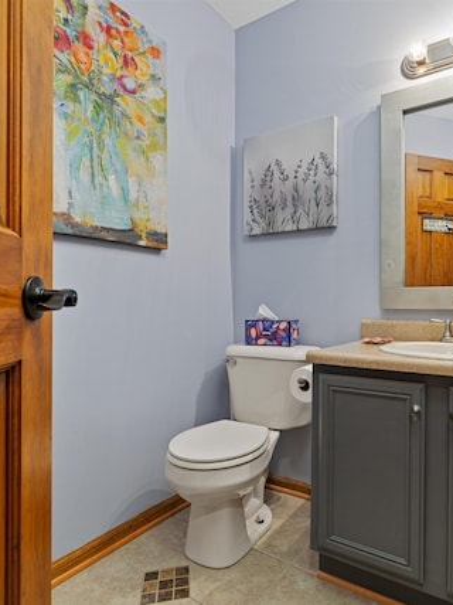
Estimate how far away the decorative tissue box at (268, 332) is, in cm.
194.6
